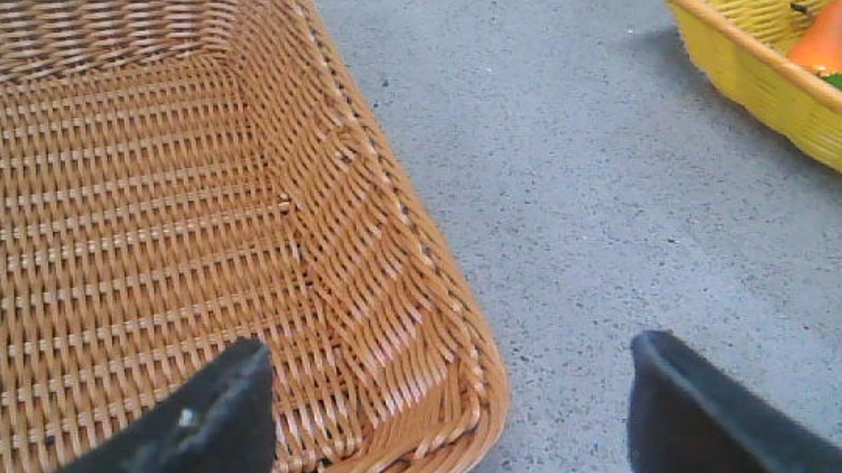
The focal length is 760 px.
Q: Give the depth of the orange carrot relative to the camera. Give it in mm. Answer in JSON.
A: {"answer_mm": 477}
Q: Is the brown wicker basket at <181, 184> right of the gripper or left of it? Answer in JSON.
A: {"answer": "left"}
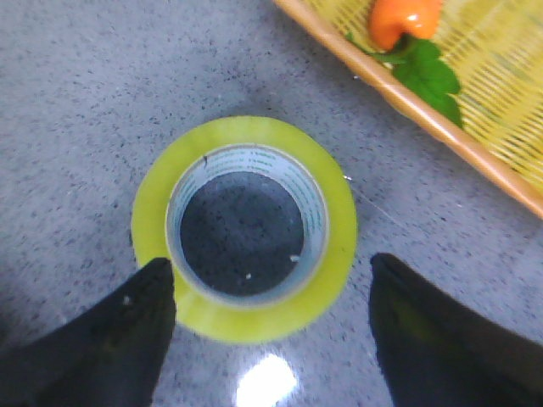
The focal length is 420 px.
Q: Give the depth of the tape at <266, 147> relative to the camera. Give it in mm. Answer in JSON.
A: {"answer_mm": 218}
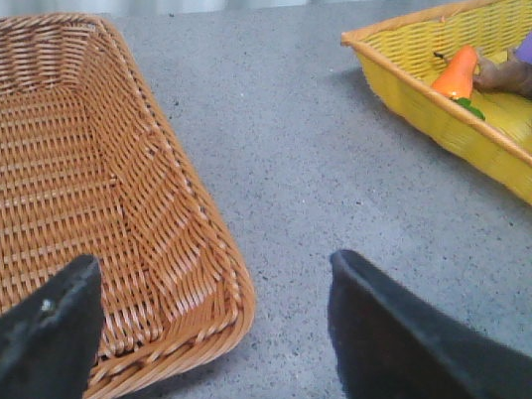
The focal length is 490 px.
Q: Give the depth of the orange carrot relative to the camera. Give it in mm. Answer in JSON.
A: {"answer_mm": 474}
